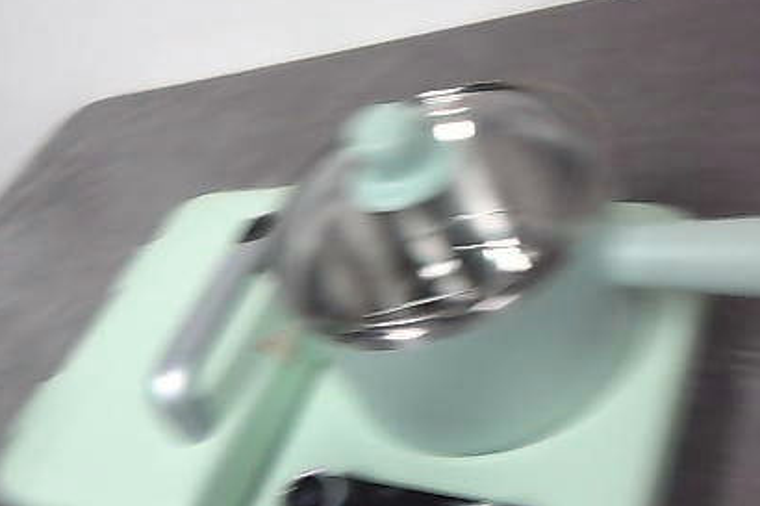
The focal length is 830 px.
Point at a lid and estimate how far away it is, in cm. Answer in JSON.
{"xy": [449, 193], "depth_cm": 35.3}
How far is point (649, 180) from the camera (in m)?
0.520
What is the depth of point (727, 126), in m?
0.519
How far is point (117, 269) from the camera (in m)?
0.761
